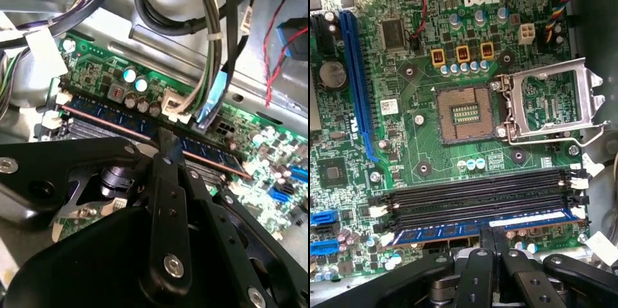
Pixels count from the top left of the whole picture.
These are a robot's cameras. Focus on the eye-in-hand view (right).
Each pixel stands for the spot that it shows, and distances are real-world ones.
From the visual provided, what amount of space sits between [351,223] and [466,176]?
101mm

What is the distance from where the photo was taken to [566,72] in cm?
19.3

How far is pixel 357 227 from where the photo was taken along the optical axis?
206 mm

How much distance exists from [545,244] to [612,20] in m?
0.165

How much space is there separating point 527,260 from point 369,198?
0.125 meters

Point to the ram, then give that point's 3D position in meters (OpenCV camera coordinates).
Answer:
[442, 231], at (-0.016, 0.058, 0.190)

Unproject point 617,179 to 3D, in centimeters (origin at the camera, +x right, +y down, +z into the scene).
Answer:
(12.0, 2.0, 19.2)

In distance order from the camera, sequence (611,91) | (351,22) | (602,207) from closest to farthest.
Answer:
(611,91), (351,22), (602,207)

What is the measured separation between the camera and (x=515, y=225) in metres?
0.178

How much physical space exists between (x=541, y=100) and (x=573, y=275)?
13.5 centimetres

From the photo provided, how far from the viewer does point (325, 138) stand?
20.2cm

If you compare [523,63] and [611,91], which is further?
[523,63]

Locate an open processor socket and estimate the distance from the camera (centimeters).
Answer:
(467, 115), 19.6 centimeters

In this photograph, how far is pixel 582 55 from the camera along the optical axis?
19.0 cm

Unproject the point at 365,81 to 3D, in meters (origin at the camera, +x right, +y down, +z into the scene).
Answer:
(-0.075, -0.055, 0.196)

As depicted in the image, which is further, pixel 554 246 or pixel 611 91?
pixel 554 246

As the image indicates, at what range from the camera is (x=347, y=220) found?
0.206 meters

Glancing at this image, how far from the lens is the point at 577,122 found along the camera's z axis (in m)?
0.173

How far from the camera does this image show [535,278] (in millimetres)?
90
